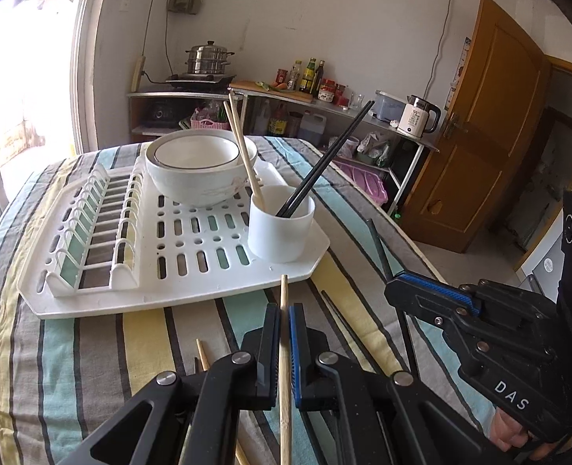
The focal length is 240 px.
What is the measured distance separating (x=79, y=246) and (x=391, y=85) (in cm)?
180.7

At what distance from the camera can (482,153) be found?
3.829ft

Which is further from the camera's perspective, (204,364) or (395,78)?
(395,78)

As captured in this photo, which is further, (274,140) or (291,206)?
(274,140)

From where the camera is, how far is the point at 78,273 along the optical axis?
0.19 m

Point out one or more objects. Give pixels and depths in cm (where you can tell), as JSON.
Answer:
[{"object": "white drying rack", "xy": [179, 287], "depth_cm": 21.6}, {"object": "wooden chopstick", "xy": [284, 350]}, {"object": "striped-cloth table", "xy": [92, 366]}, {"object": "stacked steel steamer pot", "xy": [209, 57], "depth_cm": 108.5}, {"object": "white electric kettle", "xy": [421, 116], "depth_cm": 105.3}, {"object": "white cup", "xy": [280, 228], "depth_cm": 23.6}]

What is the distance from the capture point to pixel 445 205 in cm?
146.5

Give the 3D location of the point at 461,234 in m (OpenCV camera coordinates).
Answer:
(1.440, -0.008, 1.601)

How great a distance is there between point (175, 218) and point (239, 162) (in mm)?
111

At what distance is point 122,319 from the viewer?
0.18 metres

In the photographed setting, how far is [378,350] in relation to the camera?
0.712 feet

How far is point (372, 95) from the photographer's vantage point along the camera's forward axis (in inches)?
55.00

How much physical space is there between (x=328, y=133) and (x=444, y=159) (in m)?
0.81

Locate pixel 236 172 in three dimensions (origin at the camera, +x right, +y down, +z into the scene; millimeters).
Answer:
(-58, -72, 277)

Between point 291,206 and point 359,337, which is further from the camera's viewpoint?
point 291,206

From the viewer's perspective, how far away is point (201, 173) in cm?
25.2

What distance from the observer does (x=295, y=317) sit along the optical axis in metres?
0.10

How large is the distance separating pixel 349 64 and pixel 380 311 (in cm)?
163.3
